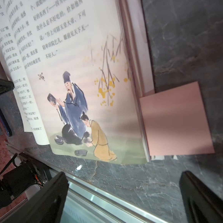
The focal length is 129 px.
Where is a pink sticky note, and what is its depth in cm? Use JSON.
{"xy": [175, 120], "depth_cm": 10.4}
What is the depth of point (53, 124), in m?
0.186
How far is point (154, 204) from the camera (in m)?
0.144
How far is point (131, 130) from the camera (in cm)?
12.5
